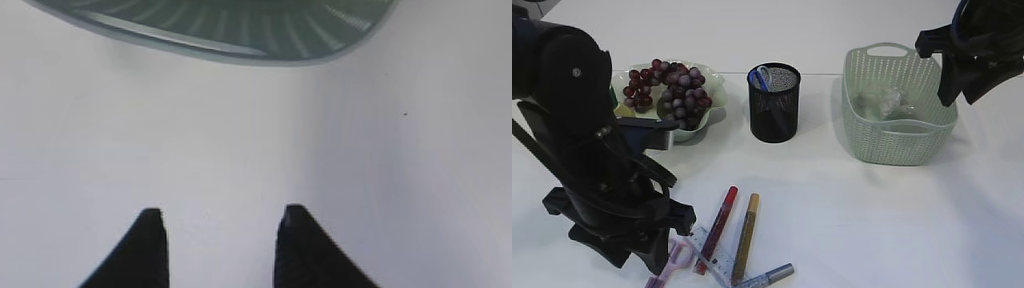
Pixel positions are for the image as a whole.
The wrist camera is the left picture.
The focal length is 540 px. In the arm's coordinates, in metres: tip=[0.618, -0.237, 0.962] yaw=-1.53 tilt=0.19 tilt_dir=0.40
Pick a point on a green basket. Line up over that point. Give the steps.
Green basket: at (189, 29)
Where the gripper would land: (233, 79)
Gap right in the image ≈ -0.017 m
Gap up in the image ≈ 0.031 m
Image right, in the arm's axes = (cos(yaw), sin(yaw)) = (cos(-1.53), sin(-1.53)) = (0.041, -0.999)
Image up, in the arm's axes = (-sin(yaw), cos(yaw)) = (0.999, 0.041)
Move = gap right × image right + gap up × image up = -0.017 × (0.041, -0.999) + 0.031 × (0.999, 0.041) = (0.030, 0.018) m
Goal = tip + move = (0.618, -0.237) + (0.030, 0.018) = (0.648, -0.219) m
Length of the move = √(0.030² + 0.018²) = 0.035 m
Already lined up (within 0.02 m)? 0.035 ≥ 0.02, so no
